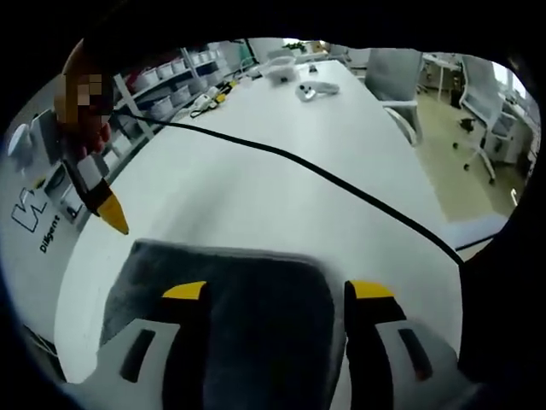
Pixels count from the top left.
**For my depth test, please say which of pixel 408,163 and pixel 294,290 is the farther object.**
pixel 408,163

**In terms of depth, which comes first from the camera: pixel 229,346 or pixel 233,132?**
pixel 229,346

**I want to know how far pixel 294,290 is from pixel 408,163. Say it as you would aloud.**
twenty-three centimetres

**How far off is pixel 183,175 from whoever took this picture? Say it as you would aloud.**
thirty-seven centimetres

**What depth does the camera see pixel 344,182 at? Say it as you would aloud.**
twenty-two centimetres

